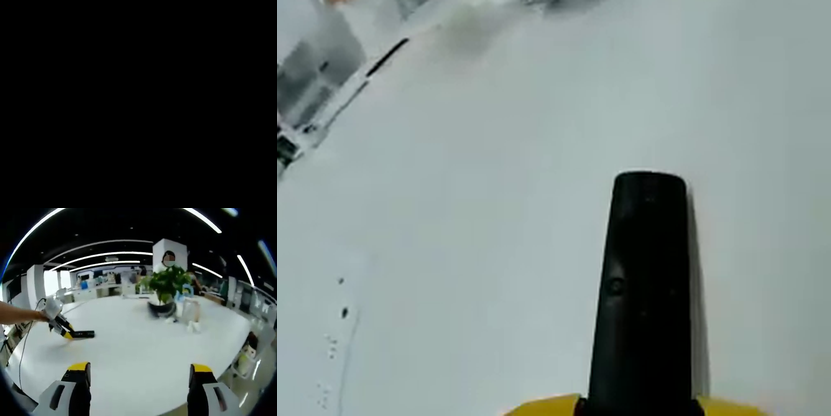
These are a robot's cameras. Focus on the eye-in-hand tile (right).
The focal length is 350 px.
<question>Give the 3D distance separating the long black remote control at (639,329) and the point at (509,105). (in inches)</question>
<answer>9.0 inches</answer>
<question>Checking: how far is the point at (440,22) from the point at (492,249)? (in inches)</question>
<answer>23.6 inches</answer>
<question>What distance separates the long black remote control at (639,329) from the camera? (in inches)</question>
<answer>4.4 inches</answer>
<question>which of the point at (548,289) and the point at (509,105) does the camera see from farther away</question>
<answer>The point at (509,105)</answer>
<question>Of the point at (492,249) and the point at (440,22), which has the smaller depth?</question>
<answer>The point at (492,249)</answer>
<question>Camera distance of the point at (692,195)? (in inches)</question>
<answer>6.7 inches</answer>
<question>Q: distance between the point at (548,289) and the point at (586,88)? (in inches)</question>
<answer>6.4 inches</answer>
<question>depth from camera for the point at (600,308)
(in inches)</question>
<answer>4.9 inches</answer>
